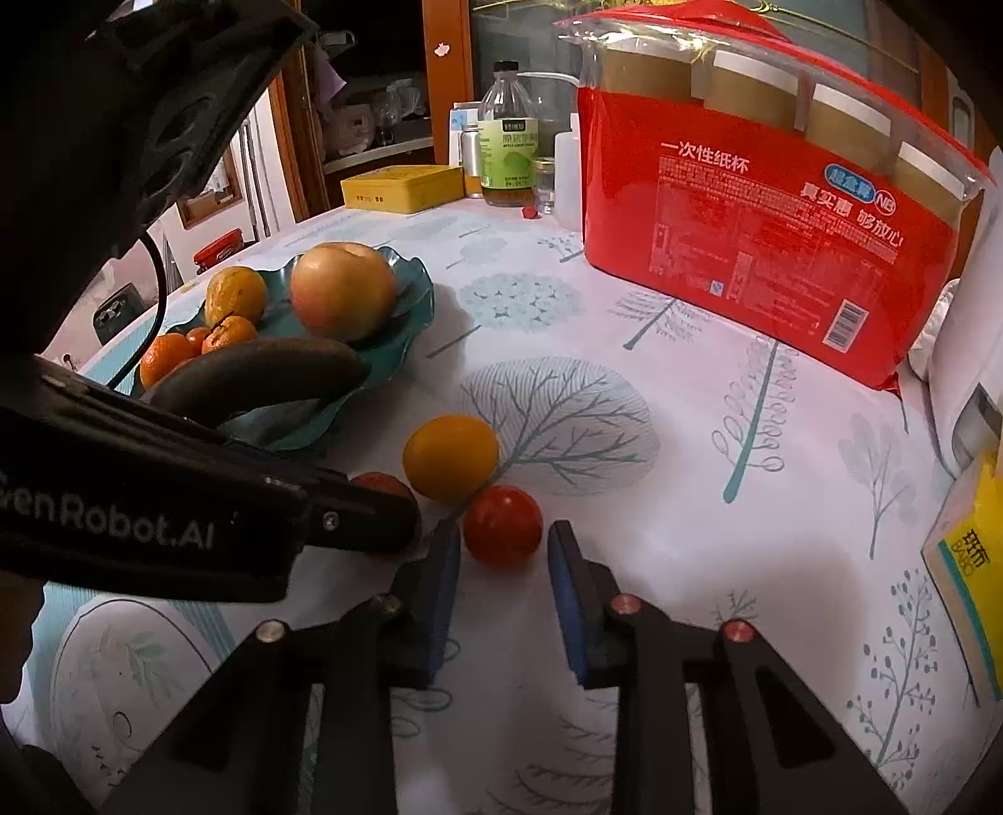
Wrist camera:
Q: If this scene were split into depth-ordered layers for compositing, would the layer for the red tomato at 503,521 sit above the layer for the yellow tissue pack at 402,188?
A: yes
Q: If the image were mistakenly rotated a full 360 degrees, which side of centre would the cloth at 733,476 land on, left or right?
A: right
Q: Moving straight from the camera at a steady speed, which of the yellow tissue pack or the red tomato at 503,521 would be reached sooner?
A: the red tomato
